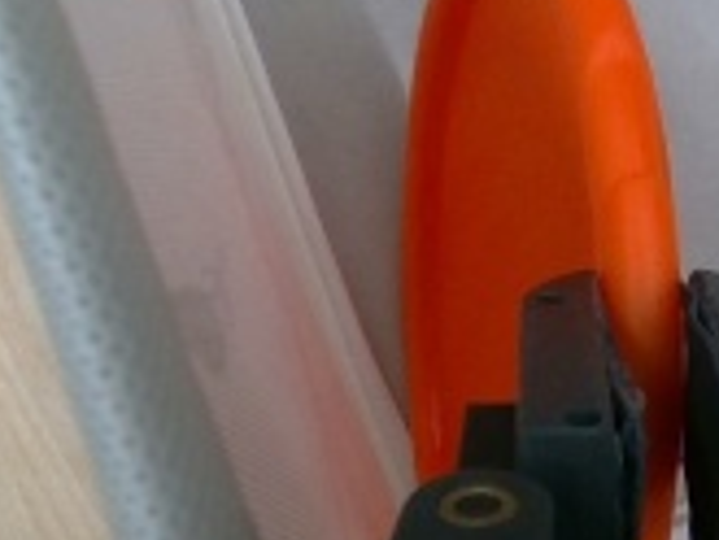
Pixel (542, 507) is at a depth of 7 cm.
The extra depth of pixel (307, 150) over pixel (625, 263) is 14 cm.
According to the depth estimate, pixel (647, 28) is 24 cm from the camera.
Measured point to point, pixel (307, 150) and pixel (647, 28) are 9 cm apart.
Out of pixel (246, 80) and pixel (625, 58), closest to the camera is pixel (625, 58).
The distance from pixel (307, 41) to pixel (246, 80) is 2 cm.
